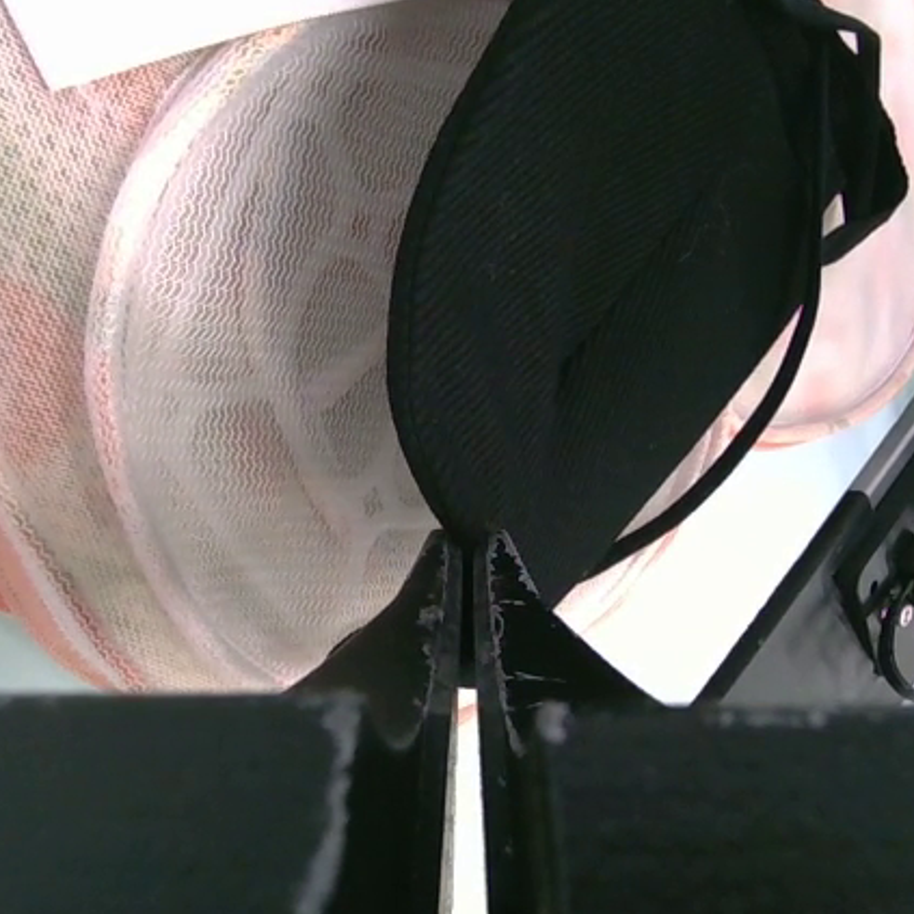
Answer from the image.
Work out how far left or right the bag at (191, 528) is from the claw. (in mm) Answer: 48 millimetres to the left
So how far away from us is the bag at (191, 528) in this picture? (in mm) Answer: 146 millimetres
